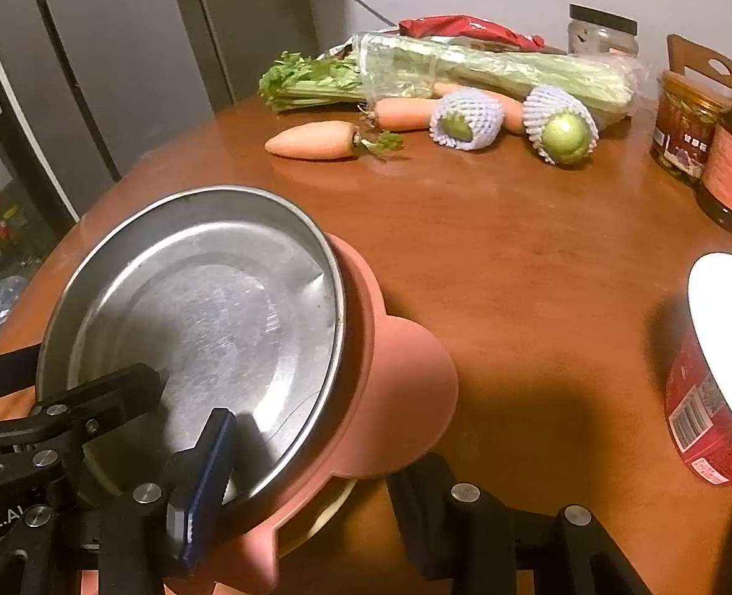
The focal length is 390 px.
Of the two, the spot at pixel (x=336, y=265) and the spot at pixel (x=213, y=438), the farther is the spot at pixel (x=336, y=265).
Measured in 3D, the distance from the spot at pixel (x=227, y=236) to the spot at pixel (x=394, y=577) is fifteen centimetres.
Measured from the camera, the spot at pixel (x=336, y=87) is thirty-six centimetres away.
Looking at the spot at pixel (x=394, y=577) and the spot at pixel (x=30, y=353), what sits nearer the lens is the spot at pixel (x=394, y=577).
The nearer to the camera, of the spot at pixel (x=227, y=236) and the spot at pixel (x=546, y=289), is the spot at pixel (x=227, y=236).
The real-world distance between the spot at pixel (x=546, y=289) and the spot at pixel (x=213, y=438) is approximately eighteen centimetres.
